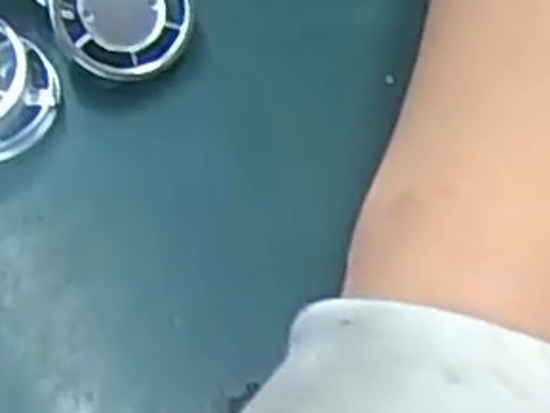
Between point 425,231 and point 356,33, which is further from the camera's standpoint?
point 356,33

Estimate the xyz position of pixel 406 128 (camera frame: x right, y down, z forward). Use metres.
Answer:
(0.028, -0.017, 0.249)

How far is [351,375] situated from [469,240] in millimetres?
38

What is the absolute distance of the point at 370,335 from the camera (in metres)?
0.20

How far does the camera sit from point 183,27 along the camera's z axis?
30.3cm

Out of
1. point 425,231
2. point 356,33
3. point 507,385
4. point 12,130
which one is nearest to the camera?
point 507,385

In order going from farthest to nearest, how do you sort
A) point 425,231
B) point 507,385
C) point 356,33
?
1. point 356,33
2. point 425,231
3. point 507,385

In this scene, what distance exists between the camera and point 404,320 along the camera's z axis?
0.20 m

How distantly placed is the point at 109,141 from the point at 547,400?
0.506ft

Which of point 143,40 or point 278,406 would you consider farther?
point 143,40

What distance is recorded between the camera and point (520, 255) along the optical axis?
0.716ft

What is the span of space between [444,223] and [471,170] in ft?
0.04

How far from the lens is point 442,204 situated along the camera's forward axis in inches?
8.81

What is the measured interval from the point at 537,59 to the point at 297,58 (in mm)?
93

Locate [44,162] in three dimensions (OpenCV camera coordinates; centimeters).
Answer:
(-6.2, -1.2, 30.4)

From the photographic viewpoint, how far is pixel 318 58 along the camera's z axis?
316mm

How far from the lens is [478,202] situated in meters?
0.22

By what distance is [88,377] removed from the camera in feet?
1.03

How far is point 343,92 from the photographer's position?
1.021 ft

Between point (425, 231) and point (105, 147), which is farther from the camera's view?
point (105, 147)

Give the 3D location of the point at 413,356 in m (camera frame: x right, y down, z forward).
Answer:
(0.023, 0.025, 0.197)

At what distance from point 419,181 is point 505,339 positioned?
44 millimetres

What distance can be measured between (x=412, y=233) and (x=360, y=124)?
90 mm
